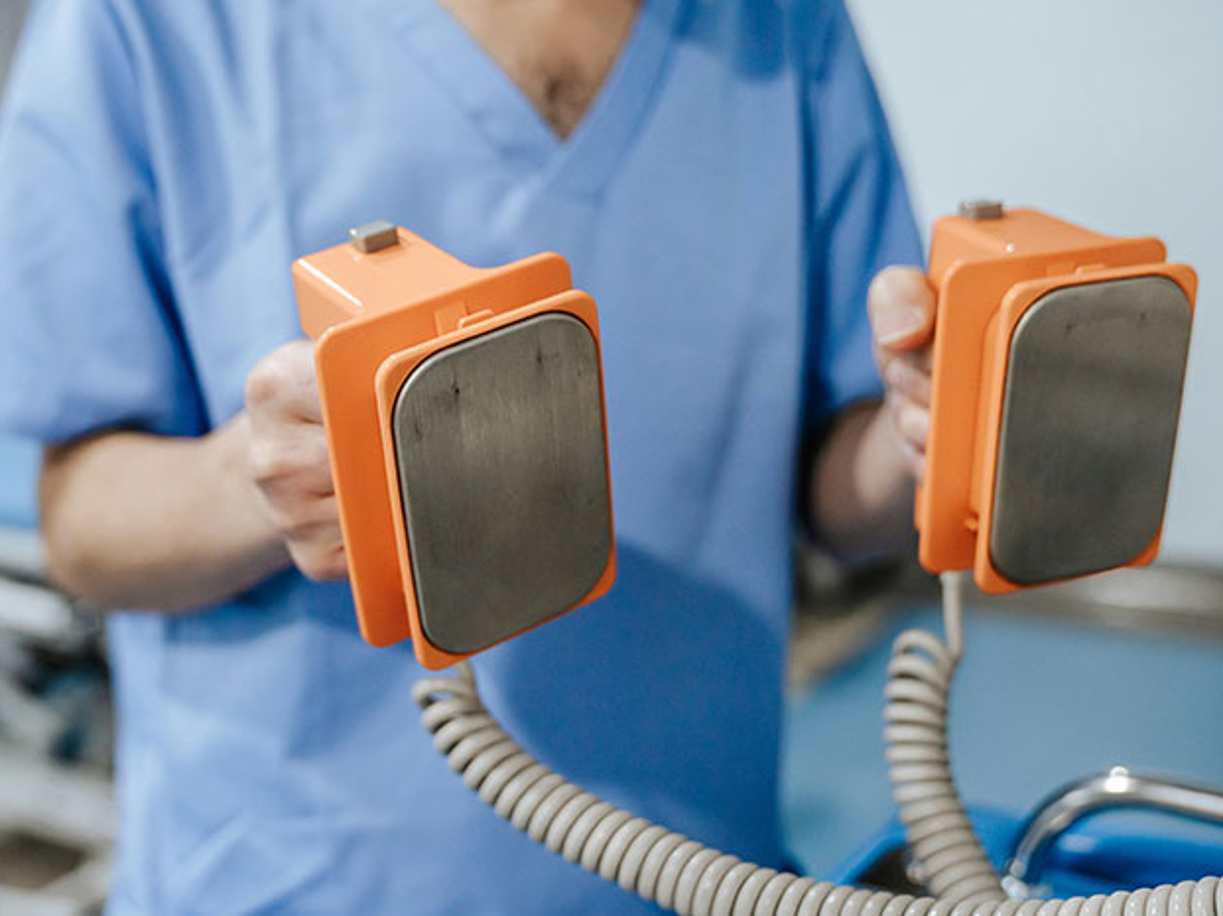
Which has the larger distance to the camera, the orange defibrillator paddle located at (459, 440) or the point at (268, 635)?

The point at (268, 635).

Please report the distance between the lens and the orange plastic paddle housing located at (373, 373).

61.4 centimeters.

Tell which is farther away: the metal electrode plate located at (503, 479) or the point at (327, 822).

The point at (327, 822).

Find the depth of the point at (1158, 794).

78.4 centimeters.

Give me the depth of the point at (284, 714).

84.9 centimeters.

